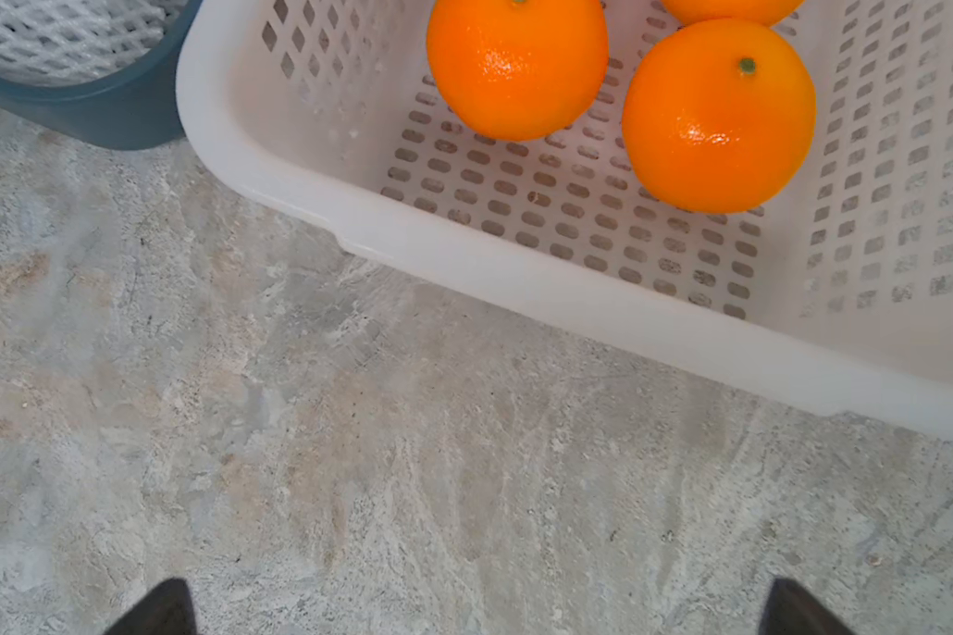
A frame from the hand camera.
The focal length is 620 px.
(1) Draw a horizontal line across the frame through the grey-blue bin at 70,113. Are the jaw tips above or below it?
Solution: Below
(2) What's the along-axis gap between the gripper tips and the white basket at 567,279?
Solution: 8.9cm
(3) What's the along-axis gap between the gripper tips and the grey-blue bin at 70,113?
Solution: 17.0cm
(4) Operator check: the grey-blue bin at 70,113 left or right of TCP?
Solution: Left
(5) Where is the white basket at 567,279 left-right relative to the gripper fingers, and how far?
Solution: 2.6cm to the right
